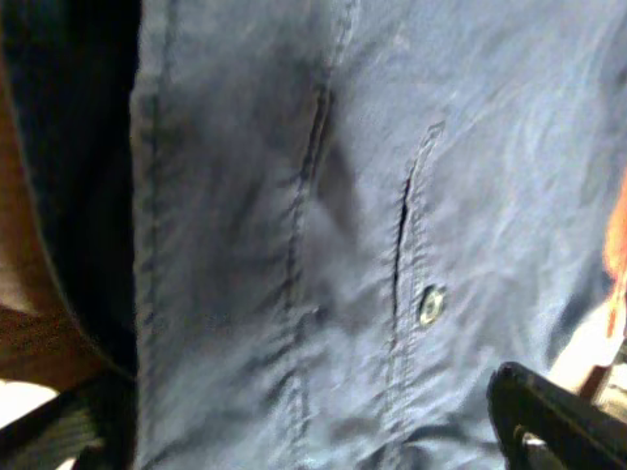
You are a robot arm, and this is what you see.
what is distance of the surface at x=32, y=418 to the camera
a) 9.8 cm b) 6.7 cm
Answer:
b) 6.7 cm
Camera distance of the surface at x=37, y=265?
a) 38.7 cm b) 22.7 cm c) 7.9 cm d) 13.4 cm
Answer:
c) 7.9 cm
Along the viewing direction, how far away is the surface at x=362, y=214?
a) 19.3 cm b) 11.8 cm
Answer:
b) 11.8 cm
Compare the depth of the surface at x=16, y=99 and the surface at x=594, y=389; which is closer to the camera?
a) the surface at x=16, y=99 b) the surface at x=594, y=389
Answer:
a) the surface at x=16, y=99
How far back from the lens is the surface at x=16, y=397?
a) 8.0 cm b) 5.5 cm c) 11.5 cm d) 16.5 cm
Answer:
a) 8.0 cm
What distance is the surface at x=342, y=214 from the camera at?
a) 11.5 cm b) 24.1 cm c) 5.5 cm d) 50.4 cm
Answer:
a) 11.5 cm
